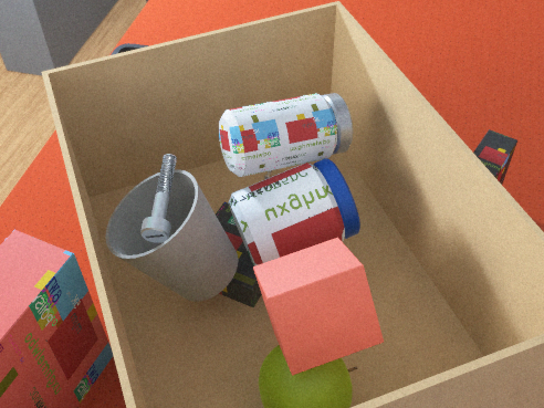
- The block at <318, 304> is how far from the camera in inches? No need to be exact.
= 18
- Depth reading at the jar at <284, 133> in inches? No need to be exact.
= 22
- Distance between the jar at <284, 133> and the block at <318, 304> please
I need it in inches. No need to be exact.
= 7
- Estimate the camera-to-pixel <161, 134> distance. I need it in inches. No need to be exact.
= 27
